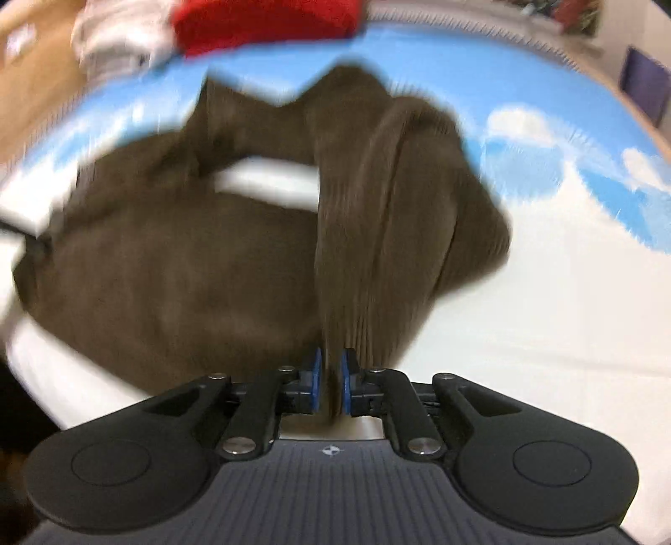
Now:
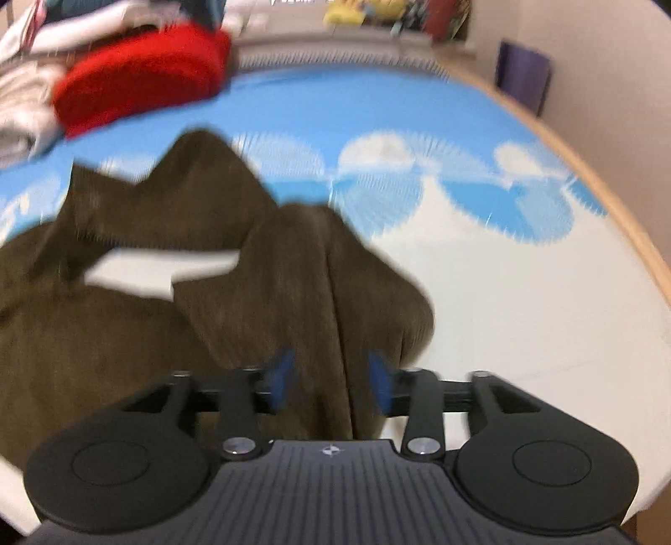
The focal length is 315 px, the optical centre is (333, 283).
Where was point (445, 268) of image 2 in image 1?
[581, 248]
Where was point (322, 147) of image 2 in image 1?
[469, 107]
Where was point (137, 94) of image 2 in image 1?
[268, 25]
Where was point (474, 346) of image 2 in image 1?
[598, 327]
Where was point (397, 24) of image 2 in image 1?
[530, 6]
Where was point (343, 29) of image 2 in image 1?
[476, 1]
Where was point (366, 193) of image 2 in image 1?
[514, 161]
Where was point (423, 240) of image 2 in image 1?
[564, 218]
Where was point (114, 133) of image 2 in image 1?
[240, 59]
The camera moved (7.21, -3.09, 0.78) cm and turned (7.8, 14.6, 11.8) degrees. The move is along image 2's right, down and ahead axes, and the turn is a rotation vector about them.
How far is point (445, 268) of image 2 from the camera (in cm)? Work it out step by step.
Same point in image 1: (581, 248)
Lens distortion: too large to triangulate
Estimated depth ≈ 34.3 cm
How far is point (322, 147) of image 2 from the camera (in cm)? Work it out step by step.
Same point in image 1: (469, 107)
Lens distortion: too large to triangulate
Estimated depth ≈ 52.6 cm
